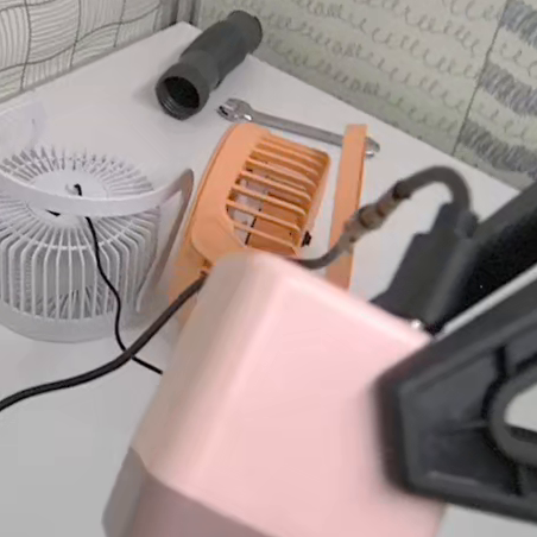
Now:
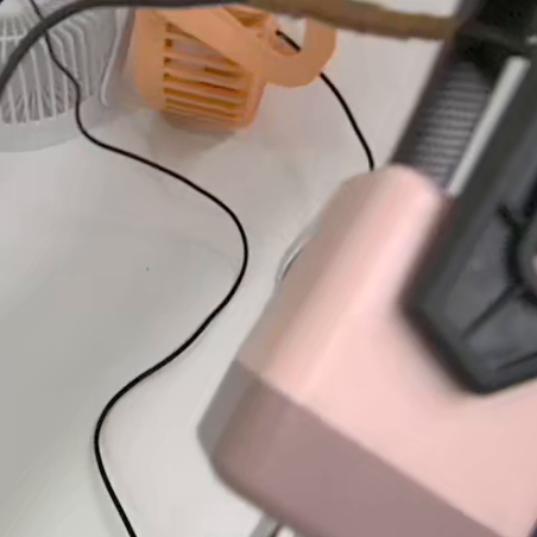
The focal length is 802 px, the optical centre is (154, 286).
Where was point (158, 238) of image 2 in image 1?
hidden
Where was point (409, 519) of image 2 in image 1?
moved
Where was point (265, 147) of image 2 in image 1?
hidden
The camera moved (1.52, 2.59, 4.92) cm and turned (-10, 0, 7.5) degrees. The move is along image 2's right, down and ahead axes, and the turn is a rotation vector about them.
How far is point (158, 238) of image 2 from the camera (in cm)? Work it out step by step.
Same point in image 1: hidden, so can't triangulate
Estimated depth ~ 44.0 cm
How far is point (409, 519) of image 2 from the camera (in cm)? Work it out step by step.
Same point in image 1: it moved, so can't triangulate
Estimated depth ~ 9.1 cm
